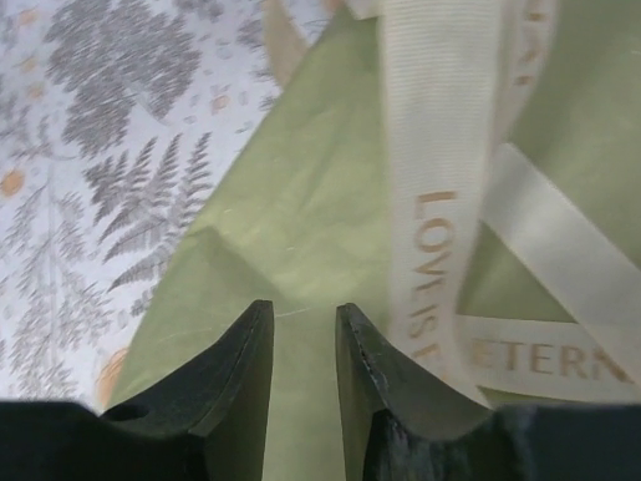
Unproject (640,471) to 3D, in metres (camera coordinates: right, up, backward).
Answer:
(0.019, -0.014, -0.032)

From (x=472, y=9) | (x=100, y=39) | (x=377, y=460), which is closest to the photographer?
(x=377, y=460)

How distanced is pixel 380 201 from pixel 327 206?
0.069 ft

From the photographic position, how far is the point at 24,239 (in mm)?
328

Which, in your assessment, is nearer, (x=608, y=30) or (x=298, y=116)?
(x=608, y=30)

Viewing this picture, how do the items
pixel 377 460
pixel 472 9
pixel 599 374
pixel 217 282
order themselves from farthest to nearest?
pixel 217 282 → pixel 599 374 → pixel 472 9 → pixel 377 460

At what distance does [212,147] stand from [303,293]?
124 mm

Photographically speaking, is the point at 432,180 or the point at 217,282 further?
the point at 217,282

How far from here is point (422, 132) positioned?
121 millimetres

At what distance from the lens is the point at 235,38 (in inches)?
12.14

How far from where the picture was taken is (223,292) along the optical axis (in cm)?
21.2

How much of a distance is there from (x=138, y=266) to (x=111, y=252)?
0.074ft

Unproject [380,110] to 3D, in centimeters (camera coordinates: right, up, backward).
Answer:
(2.2, 4.9, -20.4)

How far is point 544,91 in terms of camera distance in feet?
0.59

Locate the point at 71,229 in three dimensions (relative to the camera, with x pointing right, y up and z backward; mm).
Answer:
(-148, 6, -315)

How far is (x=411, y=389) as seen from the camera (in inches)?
3.42

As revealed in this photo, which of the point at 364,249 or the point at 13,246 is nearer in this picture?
the point at 364,249

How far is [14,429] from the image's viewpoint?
0.107 ft

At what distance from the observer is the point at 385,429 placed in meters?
0.07

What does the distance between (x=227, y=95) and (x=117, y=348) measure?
0.488 ft

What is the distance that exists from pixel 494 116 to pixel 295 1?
21.5cm

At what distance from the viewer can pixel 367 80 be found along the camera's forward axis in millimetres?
209

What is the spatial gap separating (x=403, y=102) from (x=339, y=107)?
99mm
